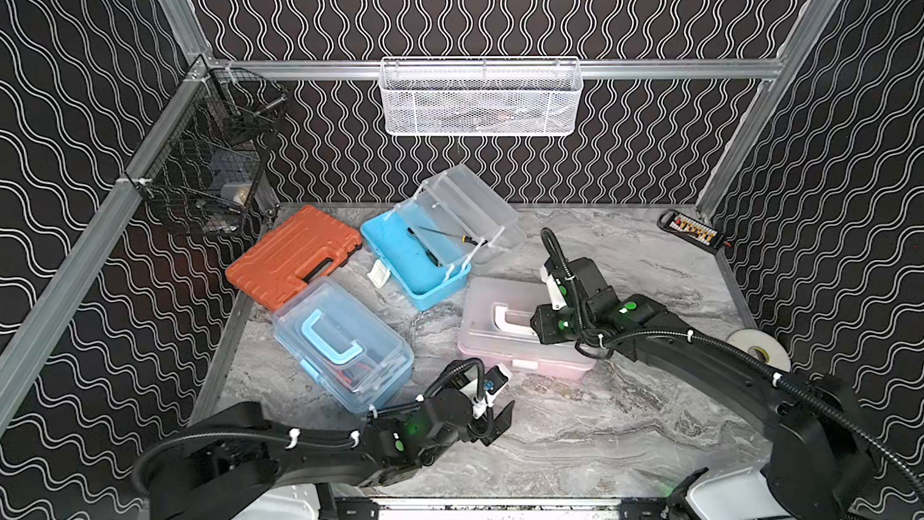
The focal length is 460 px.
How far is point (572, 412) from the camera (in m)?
0.884
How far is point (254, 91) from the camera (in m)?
1.014
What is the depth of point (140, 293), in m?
0.766
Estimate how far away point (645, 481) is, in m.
0.808
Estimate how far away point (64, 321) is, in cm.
58.0
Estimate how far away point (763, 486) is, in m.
0.503
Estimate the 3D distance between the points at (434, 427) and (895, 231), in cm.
74.7
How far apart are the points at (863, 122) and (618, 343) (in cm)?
59.3
